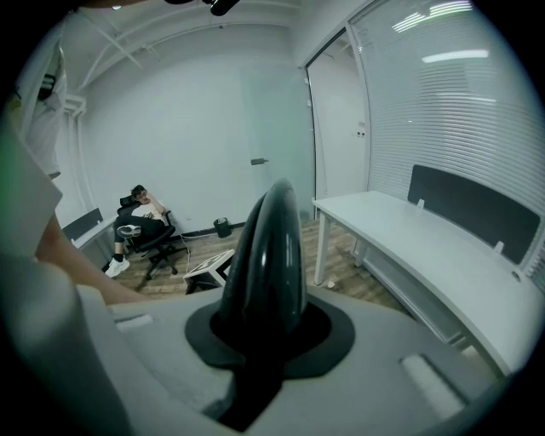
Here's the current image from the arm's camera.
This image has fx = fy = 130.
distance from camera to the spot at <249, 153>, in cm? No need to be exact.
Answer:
about 160cm
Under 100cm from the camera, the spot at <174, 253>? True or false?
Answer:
false
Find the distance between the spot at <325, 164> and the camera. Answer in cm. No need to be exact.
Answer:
about 204cm
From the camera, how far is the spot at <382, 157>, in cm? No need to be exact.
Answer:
about 73cm
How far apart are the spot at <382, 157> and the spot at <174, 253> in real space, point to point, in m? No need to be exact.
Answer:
about 2.57m
